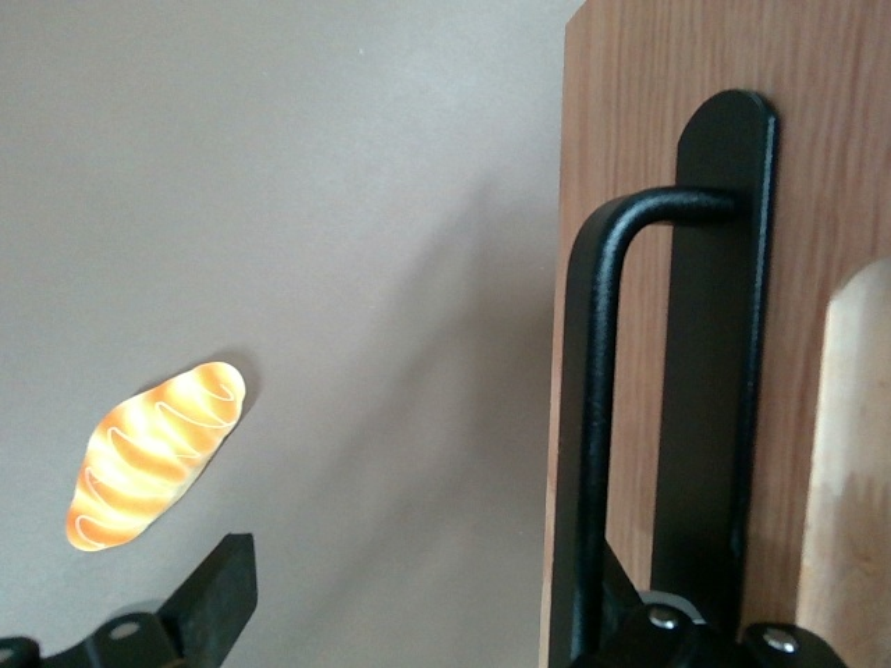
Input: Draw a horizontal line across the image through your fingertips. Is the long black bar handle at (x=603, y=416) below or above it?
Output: above
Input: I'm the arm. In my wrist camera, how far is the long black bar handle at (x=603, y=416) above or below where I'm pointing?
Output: up by 4.7 centimetres
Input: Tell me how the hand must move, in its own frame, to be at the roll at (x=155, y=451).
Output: left by 15.7 centimetres, down by 3.5 centimetres and forward by 14.4 centimetres
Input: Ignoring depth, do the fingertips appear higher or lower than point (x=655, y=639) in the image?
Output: higher
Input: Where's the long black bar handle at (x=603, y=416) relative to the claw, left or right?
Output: right
